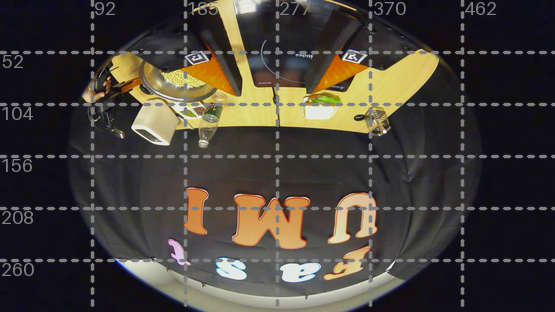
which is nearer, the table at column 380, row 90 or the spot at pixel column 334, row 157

table at column 380, row 90

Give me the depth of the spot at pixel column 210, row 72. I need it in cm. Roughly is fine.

9

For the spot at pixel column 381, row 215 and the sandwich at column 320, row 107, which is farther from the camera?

spot at pixel column 381, row 215

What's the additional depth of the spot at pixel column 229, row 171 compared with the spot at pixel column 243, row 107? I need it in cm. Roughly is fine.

13

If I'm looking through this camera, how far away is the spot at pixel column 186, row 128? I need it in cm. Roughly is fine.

75

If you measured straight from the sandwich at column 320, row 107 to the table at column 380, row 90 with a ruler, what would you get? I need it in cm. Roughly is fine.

25

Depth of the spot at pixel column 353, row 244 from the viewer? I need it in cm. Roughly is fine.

50

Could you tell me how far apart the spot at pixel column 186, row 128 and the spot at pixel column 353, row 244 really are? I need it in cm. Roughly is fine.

127

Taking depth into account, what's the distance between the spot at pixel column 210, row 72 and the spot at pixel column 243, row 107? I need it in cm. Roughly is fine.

47

